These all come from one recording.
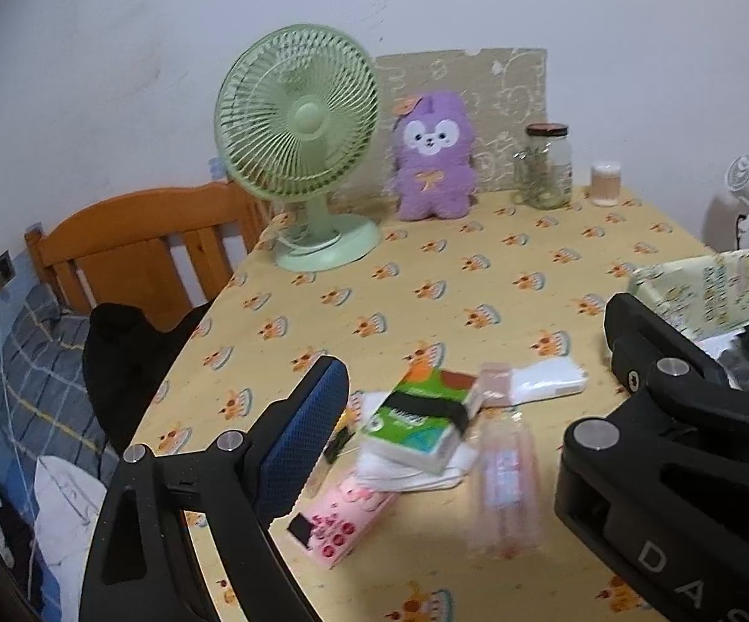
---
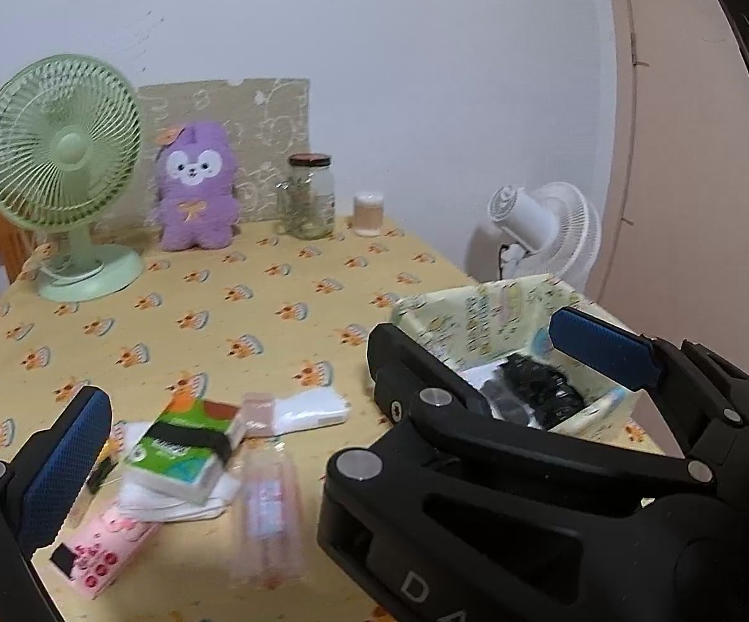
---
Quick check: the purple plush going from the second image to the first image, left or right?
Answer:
right
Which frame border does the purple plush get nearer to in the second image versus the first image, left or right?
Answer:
left
